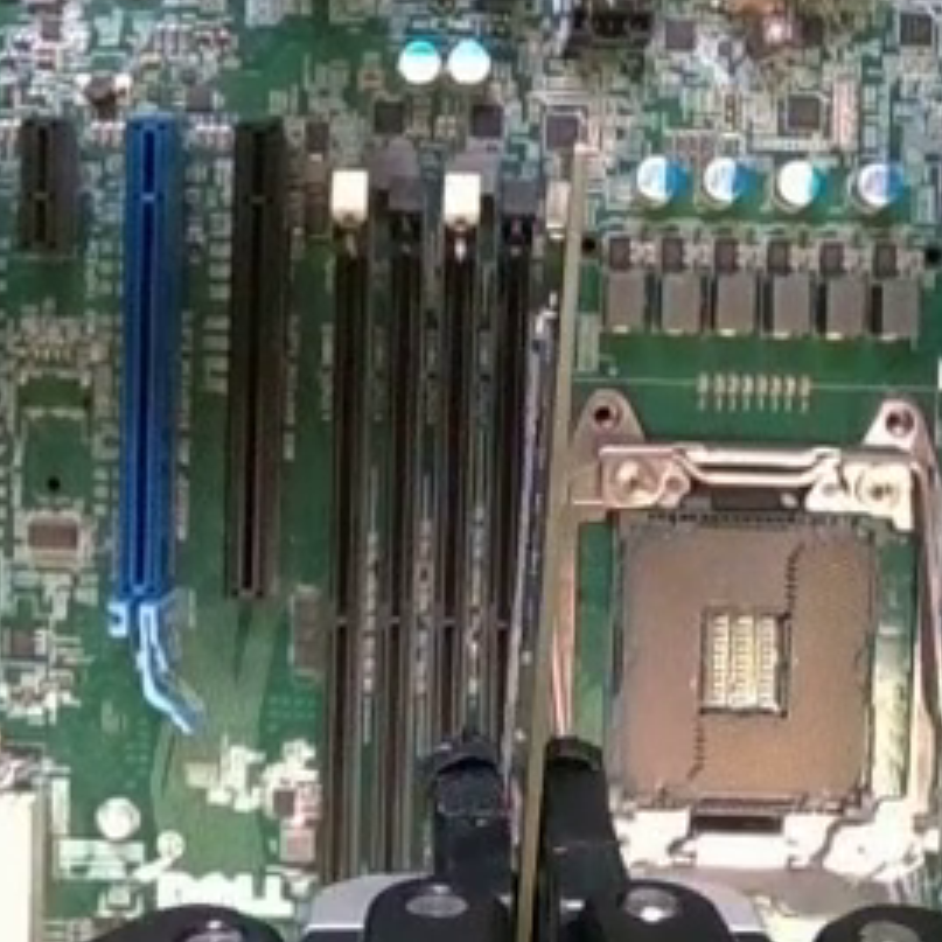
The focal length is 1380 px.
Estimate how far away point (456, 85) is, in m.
0.260
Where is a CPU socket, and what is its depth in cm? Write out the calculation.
Location: (740, 656)
Edges: (755, 446), (777, 872)
Span in pixels = √((777 - 755)² + (872 - 446)²) = 427 px
Real span ≈ 8.3 cm
Depth = focal length × real span / span in pixels = 1380 × 8.3 / 427 = 26.8 cm
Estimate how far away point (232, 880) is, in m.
0.271
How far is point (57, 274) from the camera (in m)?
0.269
